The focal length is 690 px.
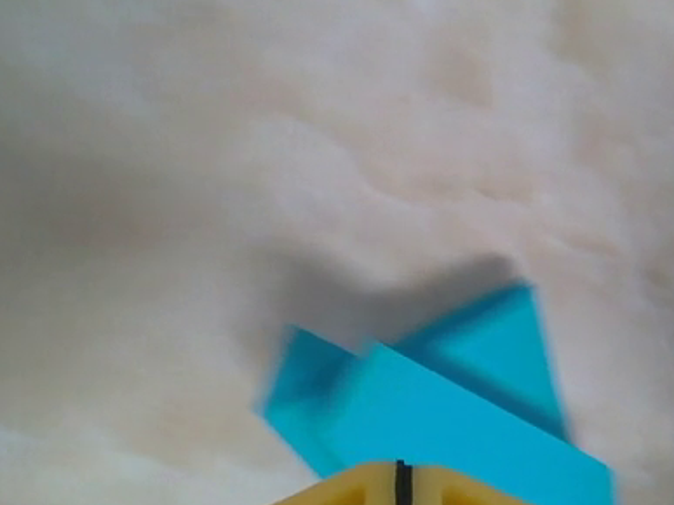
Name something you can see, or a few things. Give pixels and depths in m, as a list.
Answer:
- paper plane [436, 411]: 0.150 m

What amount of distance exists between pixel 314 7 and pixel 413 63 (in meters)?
0.028

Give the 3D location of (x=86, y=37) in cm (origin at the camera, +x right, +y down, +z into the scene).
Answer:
(-4.6, -3.9, 13.0)

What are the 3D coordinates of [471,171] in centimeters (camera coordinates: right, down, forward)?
(3.5, -2.1, 17.6)

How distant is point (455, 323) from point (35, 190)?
95 mm

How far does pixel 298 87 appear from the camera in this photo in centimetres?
15.1

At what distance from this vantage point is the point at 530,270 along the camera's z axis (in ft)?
0.611

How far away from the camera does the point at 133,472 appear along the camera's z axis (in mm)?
133

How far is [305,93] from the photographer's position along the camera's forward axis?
15.2cm

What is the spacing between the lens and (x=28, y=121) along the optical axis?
0.409 ft

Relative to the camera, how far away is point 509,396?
16.7 centimetres

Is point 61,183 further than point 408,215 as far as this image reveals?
No

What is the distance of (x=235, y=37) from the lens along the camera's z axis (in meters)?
0.144

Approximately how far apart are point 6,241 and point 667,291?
19.3 cm

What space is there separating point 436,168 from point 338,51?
3.7 cm

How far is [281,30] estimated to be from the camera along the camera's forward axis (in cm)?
14.9

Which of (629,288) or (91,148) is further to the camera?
(629,288)

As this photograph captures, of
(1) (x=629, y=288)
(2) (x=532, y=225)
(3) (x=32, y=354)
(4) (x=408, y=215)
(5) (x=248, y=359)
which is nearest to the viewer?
(3) (x=32, y=354)
